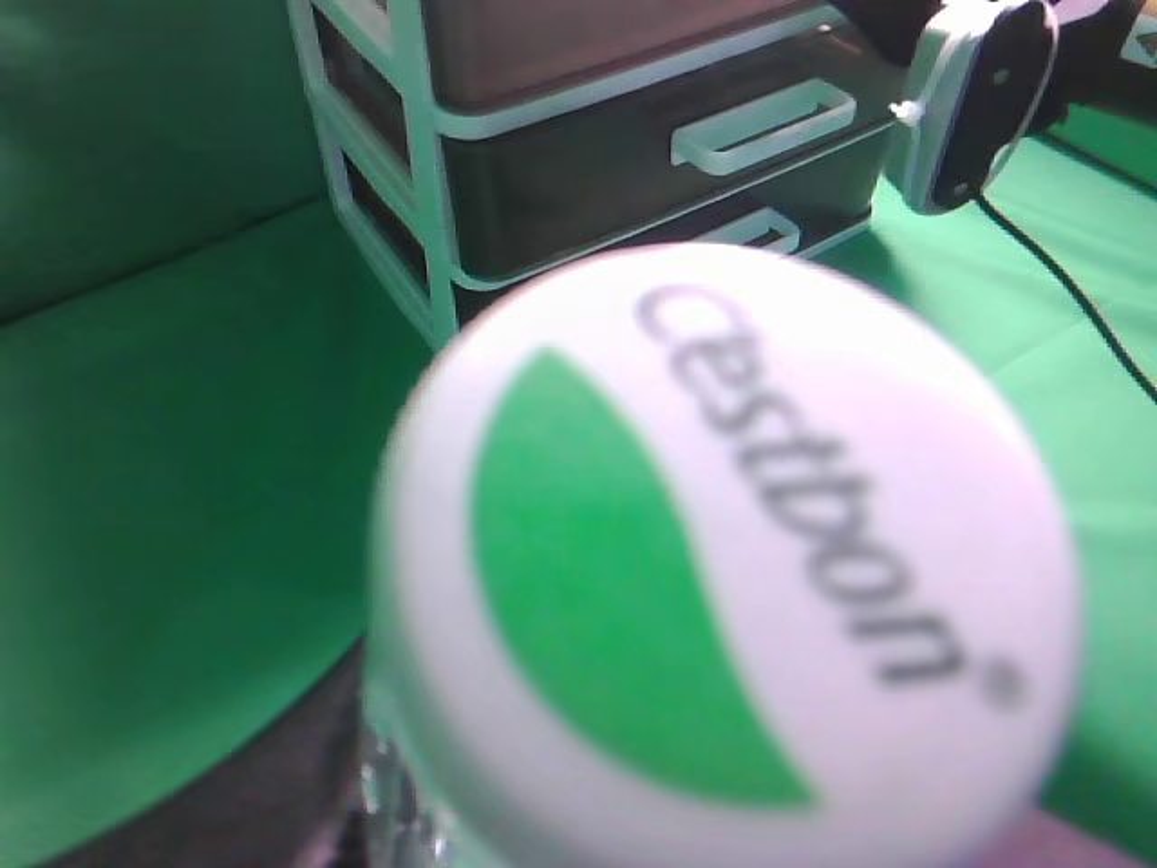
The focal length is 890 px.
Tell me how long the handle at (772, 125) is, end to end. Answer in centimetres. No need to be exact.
11cm
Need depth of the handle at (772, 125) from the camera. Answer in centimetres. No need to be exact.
49cm
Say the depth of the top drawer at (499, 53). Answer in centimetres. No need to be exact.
38cm
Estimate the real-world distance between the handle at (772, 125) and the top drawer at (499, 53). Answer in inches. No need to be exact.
7in
